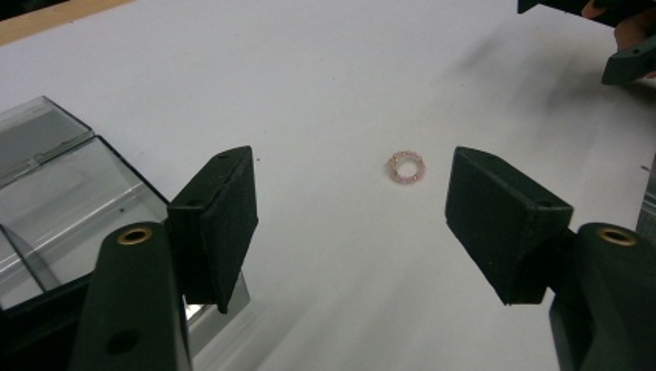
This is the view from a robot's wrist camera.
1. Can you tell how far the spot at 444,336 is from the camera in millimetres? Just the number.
171
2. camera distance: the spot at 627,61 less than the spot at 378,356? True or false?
False.
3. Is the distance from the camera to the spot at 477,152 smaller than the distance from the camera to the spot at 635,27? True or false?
True.
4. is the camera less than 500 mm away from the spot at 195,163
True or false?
True.
